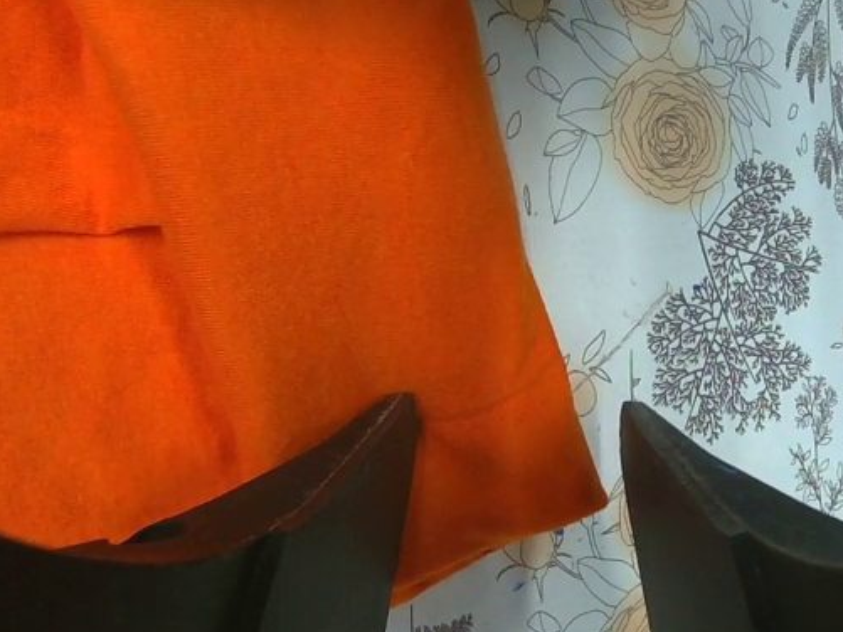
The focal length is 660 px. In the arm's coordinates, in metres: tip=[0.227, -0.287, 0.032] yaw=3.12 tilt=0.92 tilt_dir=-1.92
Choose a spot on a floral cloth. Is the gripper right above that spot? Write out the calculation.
Floral cloth: pixel (710, 86)
Where the gripper would land: (514, 415)
Gap right in the picture ≈ 0.067 m
Gap up in the picture ≈ 0.088 m
Picture right, in the arm's axes = (cos(yaw), sin(yaw)) = (cos(3.12), sin(3.12)) = (-1.000, 0.022)
Picture up, in the arm's axes = (-sin(yaw), cos(yaw)) = (-0.022, -1.000)
Move = gap right × picture right + gap up × picture up = 0.067 × (-1.000, 0.022) + 0.088 × (-0.022, -1.000) = (-0.069, -0.087) m
New position = tip + move = (0.227, -0.287) + (-0.069, -0.087) = (0.158, -0.374) m
Length of the move = √((-0.069)² + (-0.087)²) = 0.111 m
Lined up (within 0.02 m)? 0.111 ≥ 0.02, so no
